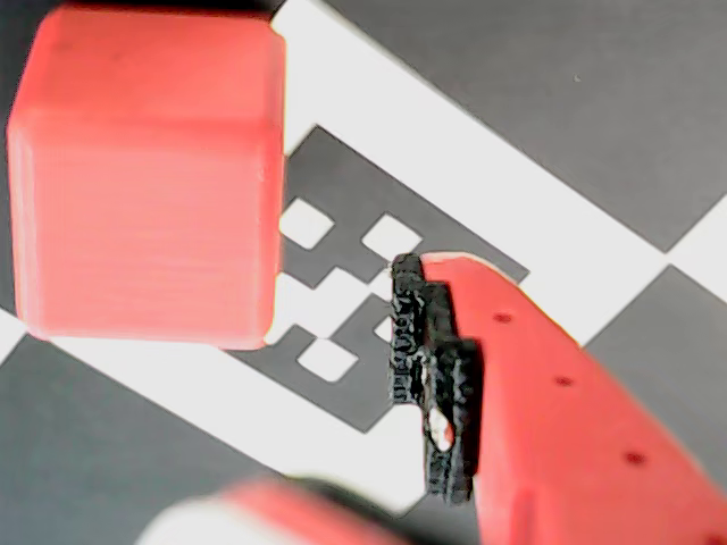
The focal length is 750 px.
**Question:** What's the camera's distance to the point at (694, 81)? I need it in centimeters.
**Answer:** 16

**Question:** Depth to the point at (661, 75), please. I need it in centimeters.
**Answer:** 16

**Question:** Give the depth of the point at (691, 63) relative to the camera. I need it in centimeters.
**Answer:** 16

